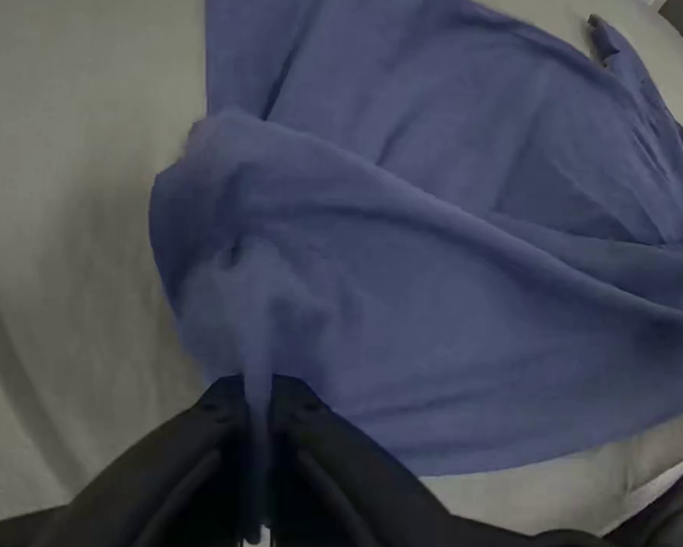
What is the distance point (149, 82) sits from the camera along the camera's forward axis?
0.18m

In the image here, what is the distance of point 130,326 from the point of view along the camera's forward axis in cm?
15.0

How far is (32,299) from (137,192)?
6.3cm

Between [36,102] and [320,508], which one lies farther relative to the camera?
[36,102]

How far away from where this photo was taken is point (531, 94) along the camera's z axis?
0.966 ft

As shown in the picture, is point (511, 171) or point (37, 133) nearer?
point (37, 133)

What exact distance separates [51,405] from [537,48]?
41.7 cm

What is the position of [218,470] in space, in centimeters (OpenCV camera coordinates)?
(-2.4, 4.1, 8.3)

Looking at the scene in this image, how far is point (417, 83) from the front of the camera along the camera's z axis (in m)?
0.24

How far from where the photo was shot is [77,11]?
0.18 meters

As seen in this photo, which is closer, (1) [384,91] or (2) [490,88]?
(1) [384,91]

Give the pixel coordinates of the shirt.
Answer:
(443,248)

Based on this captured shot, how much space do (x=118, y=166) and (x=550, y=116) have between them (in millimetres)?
297

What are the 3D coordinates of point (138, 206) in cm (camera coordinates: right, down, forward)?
(-8.3, -2.6, 16.5)

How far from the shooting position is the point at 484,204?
23.6 centimetres

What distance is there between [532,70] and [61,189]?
341 mm

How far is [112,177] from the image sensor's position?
16.3 centimetres

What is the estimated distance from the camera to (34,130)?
15.2 centimetres
